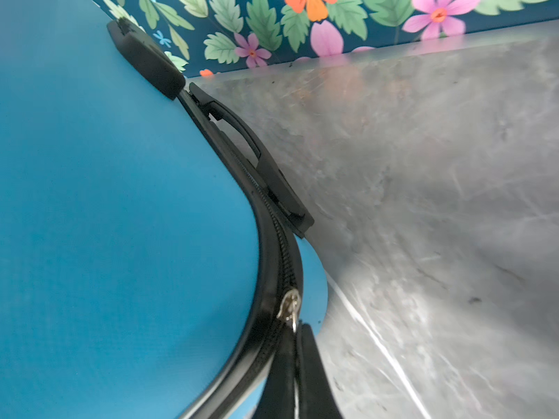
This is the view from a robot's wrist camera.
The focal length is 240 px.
the surface at x=293, y=330-to-surface at x=308, y=105 depth gap:
18.4 centimetres.
distance camera to the surface at x=403, y=372:
15.3 centimetres.
the surface at x=410, y=79 ↔ the surface at x=342, y=304 distance:
20.4 centimetres.
